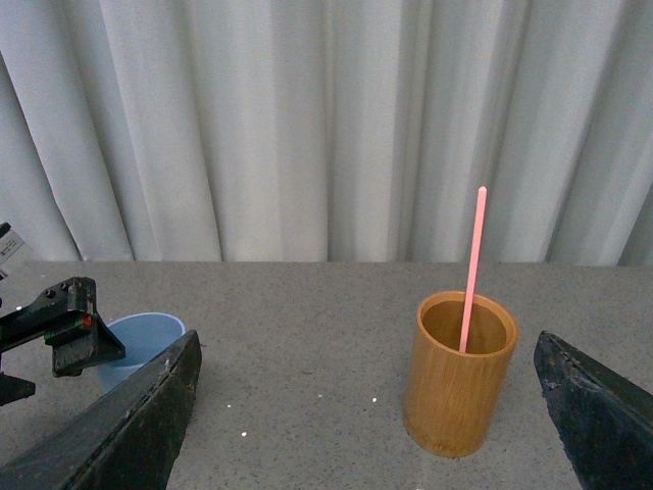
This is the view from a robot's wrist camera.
If the gripper were directly over the single pink chopstick near (472, 264) but should be over the blue cup near (139, 337), which way should it shift to correct the error, left or right? Answer: Left
Nudging the blue cup near (139, 337) so it sits further from the image's vertical centre line means moving it which way, left or right? Answer: Left
